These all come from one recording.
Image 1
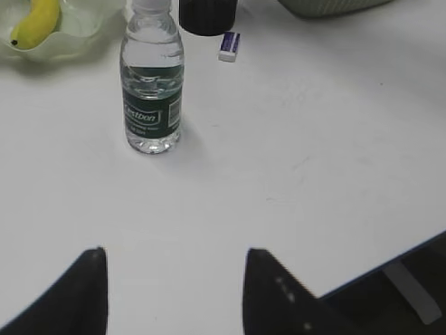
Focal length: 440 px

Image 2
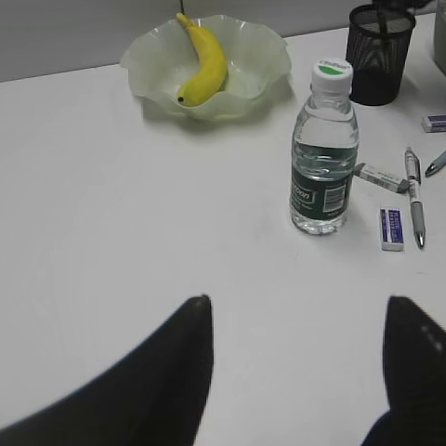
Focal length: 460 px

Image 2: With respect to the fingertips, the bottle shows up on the right side of the frame.
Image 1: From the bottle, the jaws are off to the right as seen in the photo.
